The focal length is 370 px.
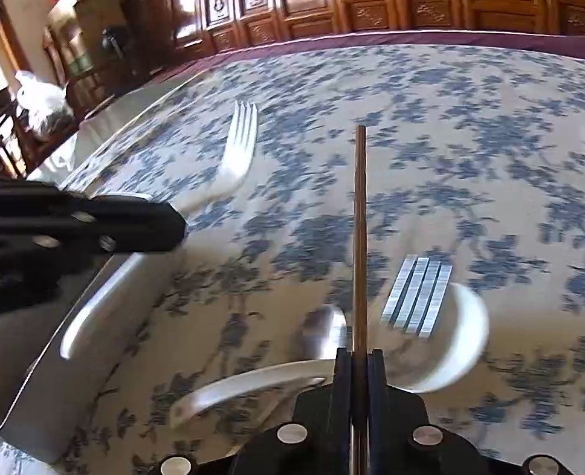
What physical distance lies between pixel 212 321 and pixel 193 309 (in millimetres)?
22

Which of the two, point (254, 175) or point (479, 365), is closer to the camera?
point (479, 365)

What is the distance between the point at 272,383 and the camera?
0.161 metres

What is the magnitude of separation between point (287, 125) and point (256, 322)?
0.859ft

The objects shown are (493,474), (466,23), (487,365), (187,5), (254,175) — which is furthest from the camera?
(187,5)

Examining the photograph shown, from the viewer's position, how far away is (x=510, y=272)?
18.6cm

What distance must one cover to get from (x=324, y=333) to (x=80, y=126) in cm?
182.6

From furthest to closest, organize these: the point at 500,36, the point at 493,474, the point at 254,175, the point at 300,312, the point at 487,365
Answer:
the point at 500,36 → the point at 254,175 → the point at 300,312 → the point at 487,365 → the point at 493,474

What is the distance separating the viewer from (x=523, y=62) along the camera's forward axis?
0.403 meters

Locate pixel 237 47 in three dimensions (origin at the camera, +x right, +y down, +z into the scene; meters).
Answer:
(-0.273, -0.848, 1.508)

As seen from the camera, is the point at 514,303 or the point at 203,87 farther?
the point at 203,87

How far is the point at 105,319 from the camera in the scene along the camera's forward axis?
0.224 m

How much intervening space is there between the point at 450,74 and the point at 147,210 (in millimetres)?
417

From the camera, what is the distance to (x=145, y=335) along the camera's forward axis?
0.243 meters

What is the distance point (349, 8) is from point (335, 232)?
122.1 centimetres

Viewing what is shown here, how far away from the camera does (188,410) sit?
0.173m

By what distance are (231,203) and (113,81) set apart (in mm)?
1810

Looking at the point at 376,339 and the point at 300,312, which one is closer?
the point at 376,339

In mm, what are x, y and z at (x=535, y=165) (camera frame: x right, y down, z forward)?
(188, -62, 245)

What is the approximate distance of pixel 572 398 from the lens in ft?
0.404

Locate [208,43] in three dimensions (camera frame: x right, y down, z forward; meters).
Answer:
(-0.433, -0.927, 1.589)

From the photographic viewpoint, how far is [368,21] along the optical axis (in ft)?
3.725

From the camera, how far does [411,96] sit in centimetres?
38.5
